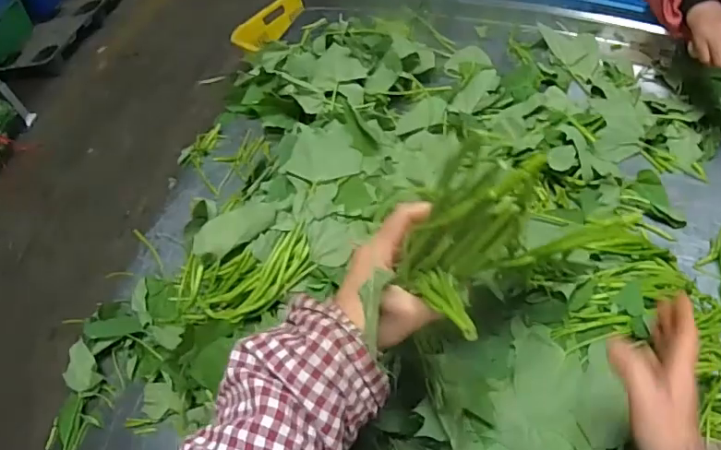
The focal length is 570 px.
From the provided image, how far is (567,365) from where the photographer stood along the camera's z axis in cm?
46.2

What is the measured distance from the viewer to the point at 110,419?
0.683 m

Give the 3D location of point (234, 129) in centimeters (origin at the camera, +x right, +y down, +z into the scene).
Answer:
(-20.9, -15.8, 91.4)

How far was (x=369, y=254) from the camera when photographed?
40.0cm

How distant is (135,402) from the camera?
69.0 cm

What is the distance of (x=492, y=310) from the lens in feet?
1.730

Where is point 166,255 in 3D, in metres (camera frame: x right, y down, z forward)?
(-0.290, 0.037, 0.811)

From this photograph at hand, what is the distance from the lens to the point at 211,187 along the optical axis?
33.60 inches

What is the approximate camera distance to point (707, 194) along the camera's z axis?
65.2 cm

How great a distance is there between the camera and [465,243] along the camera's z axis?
0.368 meters

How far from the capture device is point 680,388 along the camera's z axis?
320mm
